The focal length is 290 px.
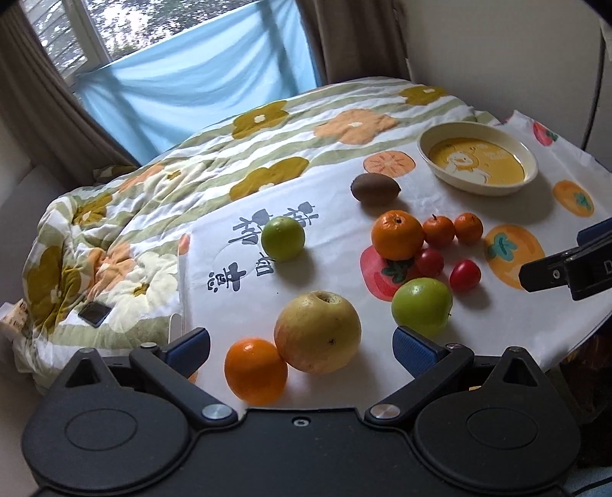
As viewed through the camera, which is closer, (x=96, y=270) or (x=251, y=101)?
(x=96, y=270)

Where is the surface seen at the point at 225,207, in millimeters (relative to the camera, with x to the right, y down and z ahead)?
(-127, -97, 462)

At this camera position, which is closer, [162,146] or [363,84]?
[363,84]

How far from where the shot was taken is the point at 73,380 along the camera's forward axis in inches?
2.60

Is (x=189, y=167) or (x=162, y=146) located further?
(x=162, y=146)

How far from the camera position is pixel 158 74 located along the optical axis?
45.39 inches

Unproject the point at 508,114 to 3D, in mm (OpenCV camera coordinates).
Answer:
(828, -606, 795)

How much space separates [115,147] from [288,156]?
1.186m

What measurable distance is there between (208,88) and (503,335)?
167.8 centimetres

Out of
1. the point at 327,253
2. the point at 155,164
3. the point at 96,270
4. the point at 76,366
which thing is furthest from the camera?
the point at 155,164

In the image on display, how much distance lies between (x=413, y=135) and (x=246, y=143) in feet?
2.056

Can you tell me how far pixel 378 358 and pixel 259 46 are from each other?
5.396 feet

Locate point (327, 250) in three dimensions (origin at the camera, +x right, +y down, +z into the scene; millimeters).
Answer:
(32, -18, 342)

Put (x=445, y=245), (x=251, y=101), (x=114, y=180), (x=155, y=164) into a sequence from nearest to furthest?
(x=445, y=245) < (x=155, y=164) < (x=114, y=180) < (x=251, y=101)

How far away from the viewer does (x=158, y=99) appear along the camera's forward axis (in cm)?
125.1

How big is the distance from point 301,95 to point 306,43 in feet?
1.599

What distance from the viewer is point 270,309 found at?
310mm

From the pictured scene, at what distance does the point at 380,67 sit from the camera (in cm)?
129.2

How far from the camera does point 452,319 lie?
0.245 metres

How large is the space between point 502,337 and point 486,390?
0.210 meters

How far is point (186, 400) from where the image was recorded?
0.213ft

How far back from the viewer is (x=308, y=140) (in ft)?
2.941

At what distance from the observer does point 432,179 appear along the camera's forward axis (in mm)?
373
